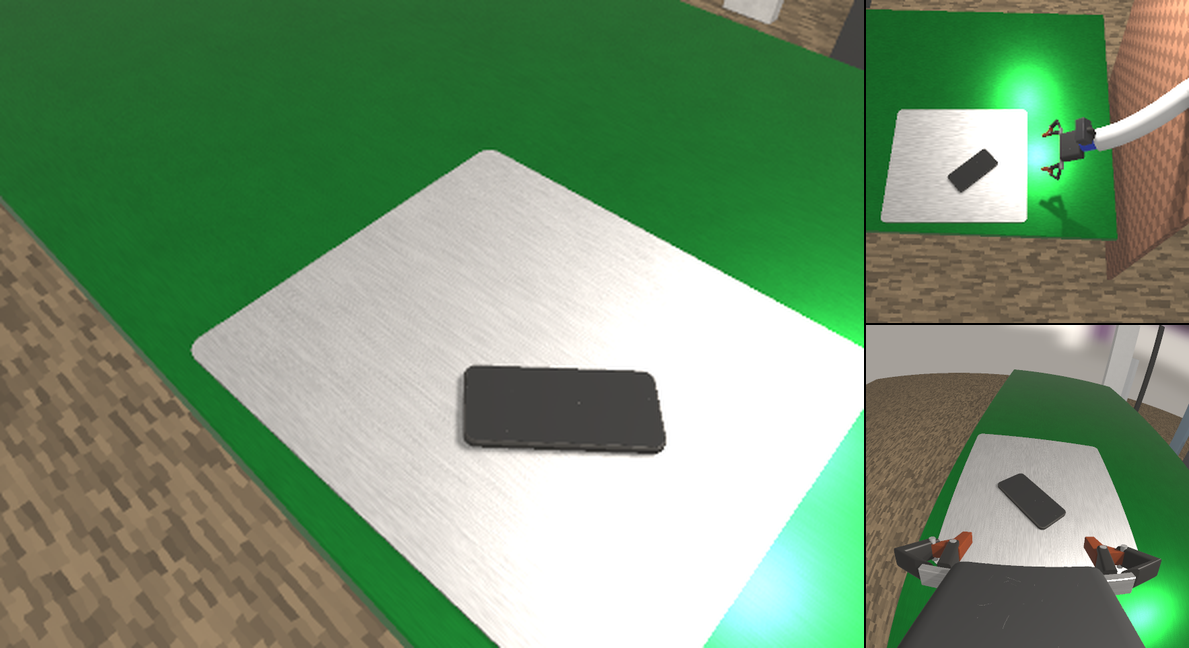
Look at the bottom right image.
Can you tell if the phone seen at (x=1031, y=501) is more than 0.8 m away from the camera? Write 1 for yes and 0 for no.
0
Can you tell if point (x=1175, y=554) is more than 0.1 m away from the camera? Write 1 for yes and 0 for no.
1
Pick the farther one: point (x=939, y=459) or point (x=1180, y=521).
Point (x=939, y=459)
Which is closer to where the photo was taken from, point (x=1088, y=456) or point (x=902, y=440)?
Point (x=1088, y=456)
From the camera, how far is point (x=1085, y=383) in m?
1.365 m
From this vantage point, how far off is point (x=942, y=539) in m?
0.309 m
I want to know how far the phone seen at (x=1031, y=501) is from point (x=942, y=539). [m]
0.181 m
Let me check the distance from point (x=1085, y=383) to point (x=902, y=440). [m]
1.796 m
